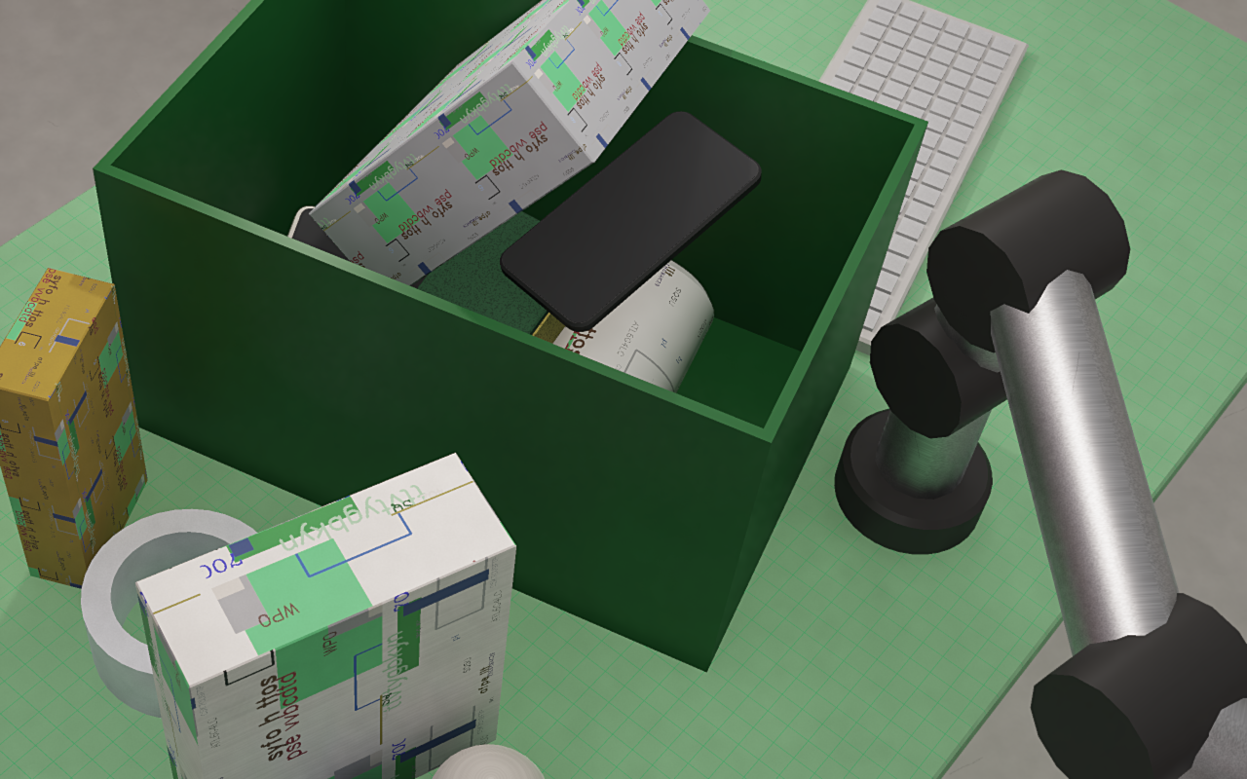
(1) Quick one: depth of the phone @ <629, 220>? (in m)
Solution: Around 1.007 m.
(2) Quick one: depth of the box @ <68, 426>? (in m)
Solution: Around 0.925 m.
(3) Quick one: depth of point <480, 284>? (in m)
Solution: Around 1.007 m.
(4) Quick one: depth of point <407, 291>? (in m)
Solution: Around 0.901 m.
